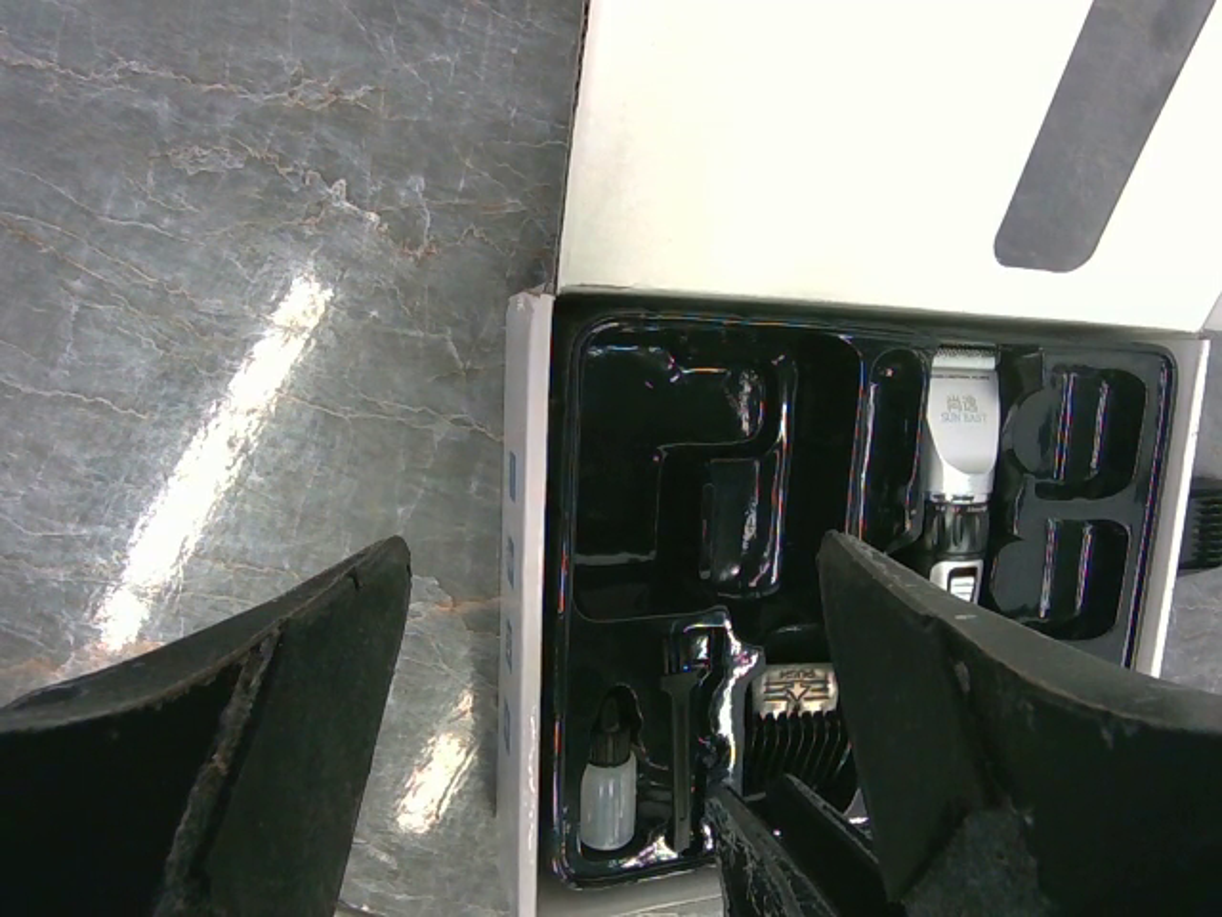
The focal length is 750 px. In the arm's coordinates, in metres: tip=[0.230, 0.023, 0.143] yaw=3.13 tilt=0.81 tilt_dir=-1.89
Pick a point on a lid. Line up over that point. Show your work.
Lid: pixel (1003, 157)
Spot straight below the gripper: (539, 495)
Error right in the image ≈ 0.141 m
Error up in the image ≈ 0.101 m
Image right, in the arm's axes = (cos(yaw), sin(yaw)) = (cos(3.13), sin(3.13)) = (-1.000, 0.012)
Image up, in the arm's axes = (-sin(yaw), cos(yaw)) = (-0.012, -1.000)
Move = error right · image right + error up · image up = 0.141 · (-1.000, 0.012) + 0.101 · (-0.012, -1.000) = (-0.142, -0.099) m
Goal = tip + move = (0.230, 0.023) + (-0.142, -0.099) = (0.088, -0.076) m
Length of the move = √((-0.142)² + (-0.099)²) = 0.173 m
Lined up before the move (within 0.02 m)? 0.173 ≥ 0.02, so no
